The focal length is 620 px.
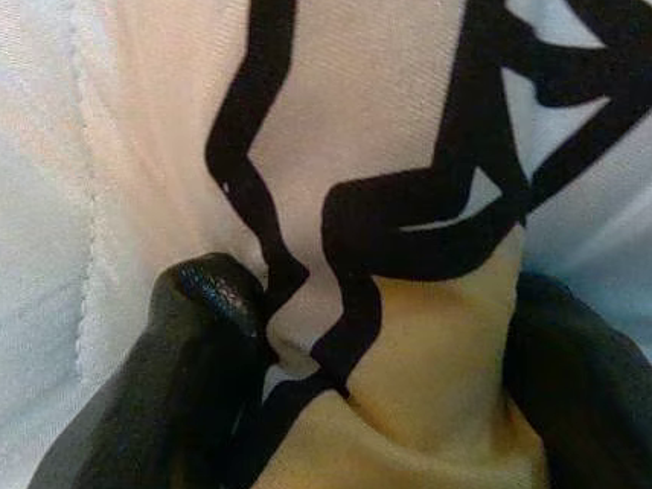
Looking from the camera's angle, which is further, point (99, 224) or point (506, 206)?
point (99, 224)

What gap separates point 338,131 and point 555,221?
34mm

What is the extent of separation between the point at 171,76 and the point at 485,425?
0.06 meters

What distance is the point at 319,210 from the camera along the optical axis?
2.90 inches

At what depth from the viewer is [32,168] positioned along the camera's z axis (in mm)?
96

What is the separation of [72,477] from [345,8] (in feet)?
0.18

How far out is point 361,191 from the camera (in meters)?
0.07

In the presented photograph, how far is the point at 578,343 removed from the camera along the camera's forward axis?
7.3 cm

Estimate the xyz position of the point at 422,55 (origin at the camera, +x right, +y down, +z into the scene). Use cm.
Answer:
(1.0, -1.9, 6.4)

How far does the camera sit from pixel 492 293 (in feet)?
0.24

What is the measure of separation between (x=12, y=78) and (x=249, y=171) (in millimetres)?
43

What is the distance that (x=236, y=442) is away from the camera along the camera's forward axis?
0.08 metres

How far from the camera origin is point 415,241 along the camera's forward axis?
0.230ft

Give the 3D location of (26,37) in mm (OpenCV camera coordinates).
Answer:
(-43, -30, 89)

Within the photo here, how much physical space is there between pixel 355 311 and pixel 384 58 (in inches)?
1.18

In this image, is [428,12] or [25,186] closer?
[428,12]

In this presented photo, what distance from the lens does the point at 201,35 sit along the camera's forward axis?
7.1 centimetres

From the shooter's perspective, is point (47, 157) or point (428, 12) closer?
point (428, 12)

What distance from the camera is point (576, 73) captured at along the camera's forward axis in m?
0.07

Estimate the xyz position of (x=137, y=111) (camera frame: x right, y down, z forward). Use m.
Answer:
(-0.026, -0.018, 0.086)

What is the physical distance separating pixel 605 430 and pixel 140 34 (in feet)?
0.24
